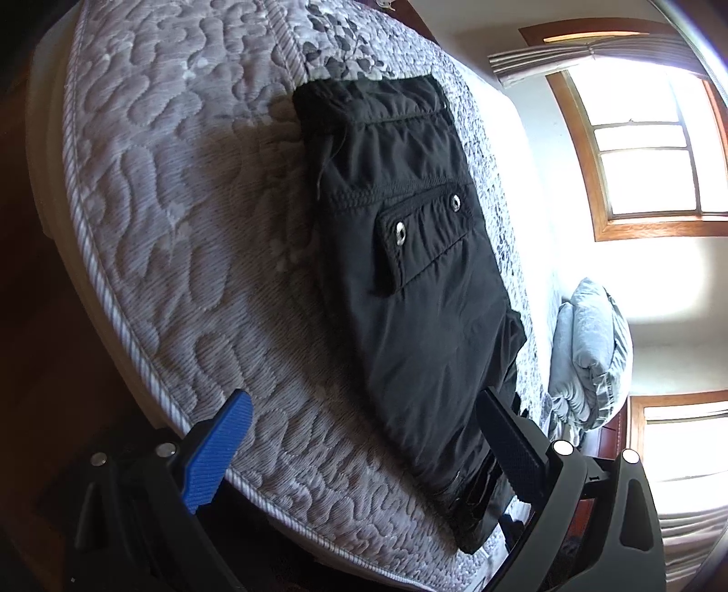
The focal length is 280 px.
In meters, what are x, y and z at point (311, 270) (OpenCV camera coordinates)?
(-0.032, -0.025, 0.174)

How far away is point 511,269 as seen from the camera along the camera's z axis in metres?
0.568

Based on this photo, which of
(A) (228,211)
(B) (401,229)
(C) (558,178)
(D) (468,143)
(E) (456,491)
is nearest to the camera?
(A) (228,211)

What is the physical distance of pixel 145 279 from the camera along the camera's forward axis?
104mm

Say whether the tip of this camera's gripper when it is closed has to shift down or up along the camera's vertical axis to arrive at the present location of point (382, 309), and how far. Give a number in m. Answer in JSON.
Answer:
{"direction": "up", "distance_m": 0.035}

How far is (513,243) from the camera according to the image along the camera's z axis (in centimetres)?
62.5

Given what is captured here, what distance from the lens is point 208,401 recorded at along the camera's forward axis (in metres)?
0.128

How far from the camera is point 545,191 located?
1621 millimetres

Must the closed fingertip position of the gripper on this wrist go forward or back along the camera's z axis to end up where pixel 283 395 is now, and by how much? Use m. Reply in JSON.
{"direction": "forward", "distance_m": 0.027}

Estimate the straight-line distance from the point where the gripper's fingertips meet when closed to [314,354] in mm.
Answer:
55

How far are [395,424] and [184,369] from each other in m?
0.137

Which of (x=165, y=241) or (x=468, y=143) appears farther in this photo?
(x=468, y=143)

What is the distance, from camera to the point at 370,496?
0.686ft

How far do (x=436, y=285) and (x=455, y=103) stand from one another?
458 mm

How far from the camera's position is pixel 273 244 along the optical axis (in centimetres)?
15.5

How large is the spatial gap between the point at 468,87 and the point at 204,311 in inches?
32.37

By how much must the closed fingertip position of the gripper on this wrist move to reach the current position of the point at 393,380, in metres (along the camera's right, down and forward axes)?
(0.019, 0.008, 0.040)

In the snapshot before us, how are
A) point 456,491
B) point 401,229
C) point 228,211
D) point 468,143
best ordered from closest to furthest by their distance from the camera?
point 228,211
point 401,229
point 456,491
point 468,143

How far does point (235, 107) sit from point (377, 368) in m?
0.183

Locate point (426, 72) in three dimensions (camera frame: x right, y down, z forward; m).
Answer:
(0.108, -0.409, 0.343)

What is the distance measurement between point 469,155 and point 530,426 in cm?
47.5

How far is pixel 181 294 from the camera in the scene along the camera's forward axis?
118 mm

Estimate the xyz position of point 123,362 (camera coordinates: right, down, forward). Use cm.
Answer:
(-11.9, 2.5, 10.0)

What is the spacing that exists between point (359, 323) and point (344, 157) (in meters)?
0.085

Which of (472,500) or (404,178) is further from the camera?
(472,500)

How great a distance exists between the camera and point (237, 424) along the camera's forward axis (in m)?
0.093

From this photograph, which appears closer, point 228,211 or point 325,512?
point 228,211
